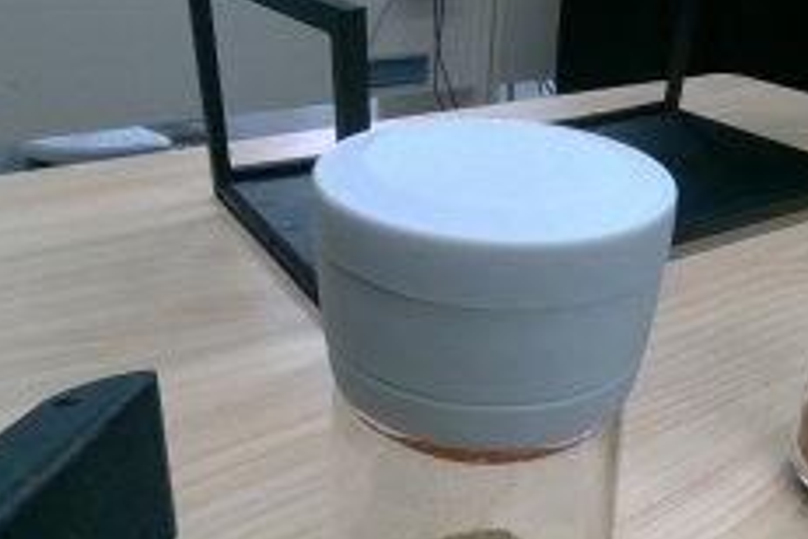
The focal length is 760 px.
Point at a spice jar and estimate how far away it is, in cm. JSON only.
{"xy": [494, 218], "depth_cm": 12.2}
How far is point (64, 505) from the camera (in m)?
0.07
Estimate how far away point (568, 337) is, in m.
0.13
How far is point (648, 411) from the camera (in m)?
0.33
